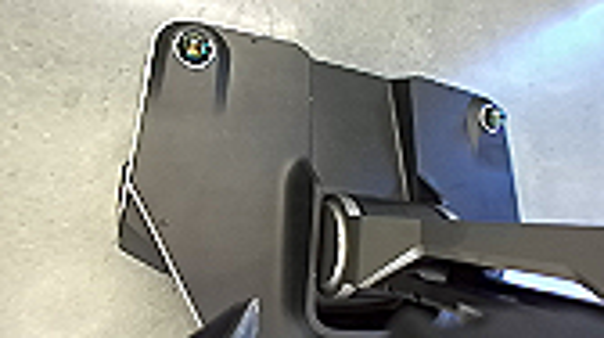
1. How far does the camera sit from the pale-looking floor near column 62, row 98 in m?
0.654
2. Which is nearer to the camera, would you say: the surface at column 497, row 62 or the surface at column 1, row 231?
surface at column 1, row 231
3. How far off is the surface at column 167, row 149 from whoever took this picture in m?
0.407
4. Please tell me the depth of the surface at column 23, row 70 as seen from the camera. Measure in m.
0.637
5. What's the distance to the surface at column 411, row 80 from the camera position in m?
0.587
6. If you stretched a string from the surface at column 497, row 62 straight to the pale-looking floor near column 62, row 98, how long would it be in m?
1.234
